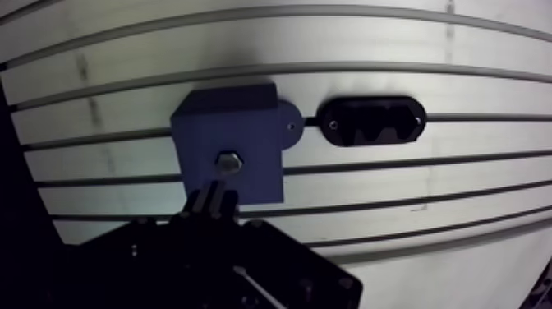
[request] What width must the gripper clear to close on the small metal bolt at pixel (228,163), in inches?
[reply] Looks like 0.8 inches.
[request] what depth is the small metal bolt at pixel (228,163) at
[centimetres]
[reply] I'd estimate 21.9 centimetres.
